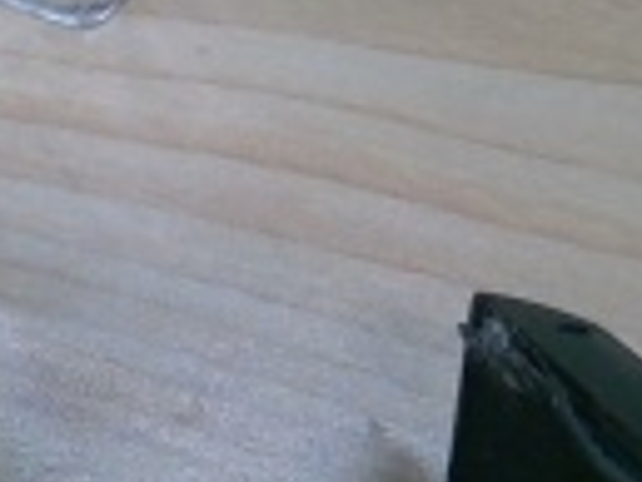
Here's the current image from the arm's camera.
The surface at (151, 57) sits 139 mm from the camera.
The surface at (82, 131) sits 131 mm from the camera.
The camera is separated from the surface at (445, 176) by 136 mm.
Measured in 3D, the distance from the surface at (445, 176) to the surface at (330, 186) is 14 mm.
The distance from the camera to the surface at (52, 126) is 131 mm.
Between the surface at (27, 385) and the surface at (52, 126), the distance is 35 mm.
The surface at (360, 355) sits 121 mm from the camera.
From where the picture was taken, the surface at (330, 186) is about 132 mm away.
